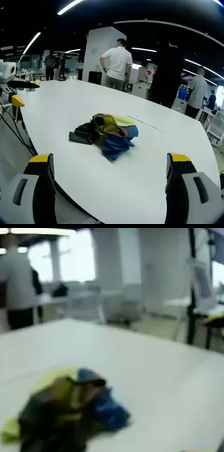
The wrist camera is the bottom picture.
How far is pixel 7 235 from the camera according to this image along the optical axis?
1990 millimetres

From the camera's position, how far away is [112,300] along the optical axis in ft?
12.685

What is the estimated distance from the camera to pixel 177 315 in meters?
4.868

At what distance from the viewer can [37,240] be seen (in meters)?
5.308

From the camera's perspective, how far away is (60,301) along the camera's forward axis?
281.0 cm

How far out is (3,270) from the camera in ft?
6.431

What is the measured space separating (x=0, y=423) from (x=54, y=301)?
2531 millimetres

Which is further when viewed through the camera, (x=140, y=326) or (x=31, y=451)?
(x=140, y=326)

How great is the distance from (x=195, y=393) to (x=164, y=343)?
427 mm

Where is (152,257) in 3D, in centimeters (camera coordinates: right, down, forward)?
(104.0, -192.1, 487.2)

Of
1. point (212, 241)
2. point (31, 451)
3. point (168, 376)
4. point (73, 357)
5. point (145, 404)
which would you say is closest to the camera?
point (31, 451)

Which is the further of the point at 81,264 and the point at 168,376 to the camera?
the point at 81,264

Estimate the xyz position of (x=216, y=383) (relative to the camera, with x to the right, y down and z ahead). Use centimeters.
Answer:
(33.3, 12.1, 62.0)

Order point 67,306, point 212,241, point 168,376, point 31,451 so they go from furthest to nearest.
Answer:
point 67,306 → point 212,241 → point 168,376 → point 31,451

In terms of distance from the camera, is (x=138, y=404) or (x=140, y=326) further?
(x=140, y=326)

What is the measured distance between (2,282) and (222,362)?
2078 mm

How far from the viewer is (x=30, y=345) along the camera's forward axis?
94.0cm

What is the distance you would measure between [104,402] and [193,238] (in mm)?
992

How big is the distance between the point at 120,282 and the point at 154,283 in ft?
3.264

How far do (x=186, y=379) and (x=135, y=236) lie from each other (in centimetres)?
455.0

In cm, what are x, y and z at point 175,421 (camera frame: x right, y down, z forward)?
(14.9, 17.2, 45.1)

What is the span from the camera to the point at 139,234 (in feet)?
16.154

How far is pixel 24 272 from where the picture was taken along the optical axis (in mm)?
2073
